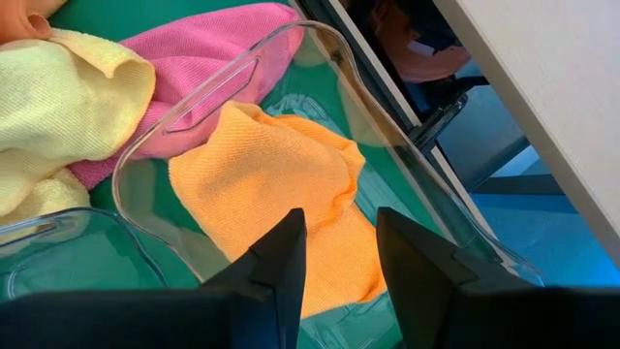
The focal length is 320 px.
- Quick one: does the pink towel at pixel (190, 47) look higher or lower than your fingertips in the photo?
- The pink towel at pixel (190, 47) is higher in the photo.
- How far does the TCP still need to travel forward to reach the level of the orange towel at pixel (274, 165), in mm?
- The fingertips would draw even with the orange towel at pixel (274, 165) after a forward move of 108 mm.
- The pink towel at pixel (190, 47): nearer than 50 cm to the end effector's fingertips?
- Yes.
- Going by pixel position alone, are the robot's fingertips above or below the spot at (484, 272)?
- In the picture, the robot's fingertips are above the spot at (484, 272).
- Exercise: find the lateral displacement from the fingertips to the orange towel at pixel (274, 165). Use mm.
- Centering the tool tip on the orange towel at pixel (274, 165) calls for a sideways translation of 34 mm left.
